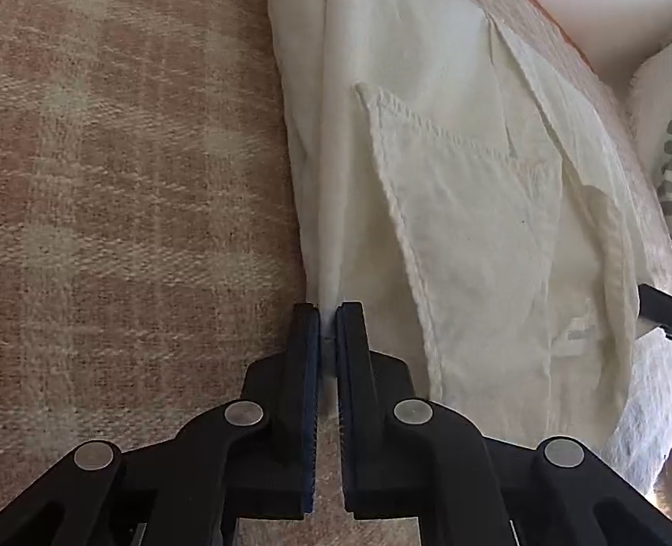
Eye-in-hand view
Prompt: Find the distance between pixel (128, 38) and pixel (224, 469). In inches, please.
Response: 4.7 inches.

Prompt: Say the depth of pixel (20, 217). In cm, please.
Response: 8.9 centimetres.

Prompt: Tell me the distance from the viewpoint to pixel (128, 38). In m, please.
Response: 0.120 metres.

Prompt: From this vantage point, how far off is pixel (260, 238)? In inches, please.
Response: 5.2 inches.

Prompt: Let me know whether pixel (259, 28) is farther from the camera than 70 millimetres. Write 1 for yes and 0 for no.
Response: 1

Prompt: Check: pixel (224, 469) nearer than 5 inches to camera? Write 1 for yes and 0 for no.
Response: 1

